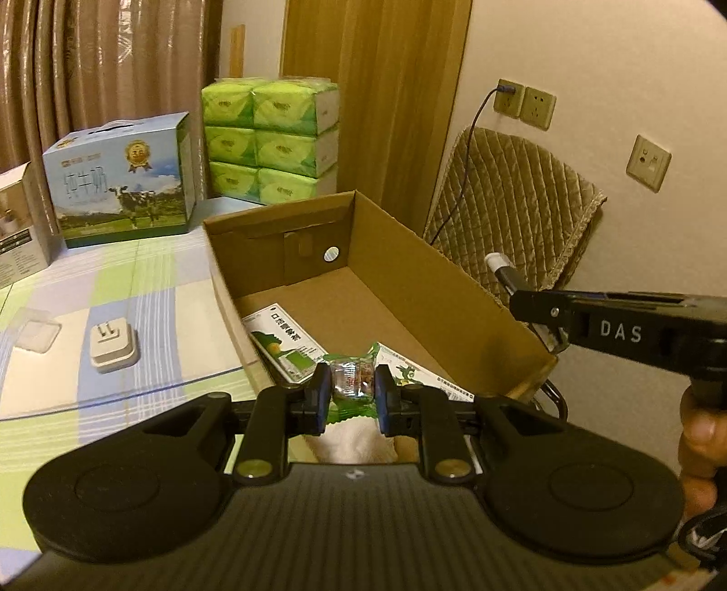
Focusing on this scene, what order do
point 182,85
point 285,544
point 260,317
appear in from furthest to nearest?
1. point 182,85
2. point 260,317
3. point 285,544

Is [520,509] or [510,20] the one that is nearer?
[520,509]

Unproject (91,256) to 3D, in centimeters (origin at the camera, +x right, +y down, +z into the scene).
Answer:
(-46.7, -5.8, 46.6)

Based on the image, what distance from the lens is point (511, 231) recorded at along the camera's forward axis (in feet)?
2.31

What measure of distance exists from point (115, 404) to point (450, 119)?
97.3cm

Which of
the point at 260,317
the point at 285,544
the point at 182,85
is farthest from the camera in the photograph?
the point at 182,85

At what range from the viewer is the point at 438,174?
94.6 cm

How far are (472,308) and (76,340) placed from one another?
1.606ft

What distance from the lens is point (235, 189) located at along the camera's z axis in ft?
2.11

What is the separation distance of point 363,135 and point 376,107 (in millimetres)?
77

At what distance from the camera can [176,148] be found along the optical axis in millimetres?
448

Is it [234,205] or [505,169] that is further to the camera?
[505,169]

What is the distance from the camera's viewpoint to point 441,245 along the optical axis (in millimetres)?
896

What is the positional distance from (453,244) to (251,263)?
59.6cm

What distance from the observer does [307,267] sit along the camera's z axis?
47.1 centimetres

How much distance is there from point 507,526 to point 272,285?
0.44 m

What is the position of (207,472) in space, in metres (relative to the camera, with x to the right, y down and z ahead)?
(-0.029, 0.036, 0.055)

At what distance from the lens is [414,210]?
100.3 centimetres

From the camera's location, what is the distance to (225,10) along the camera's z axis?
2.826 feet

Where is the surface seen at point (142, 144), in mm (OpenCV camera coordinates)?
(-333, -227, 422)

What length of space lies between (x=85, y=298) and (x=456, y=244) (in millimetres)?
823

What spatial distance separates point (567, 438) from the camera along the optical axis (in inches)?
2.42

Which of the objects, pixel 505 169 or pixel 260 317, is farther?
pixel 505 169
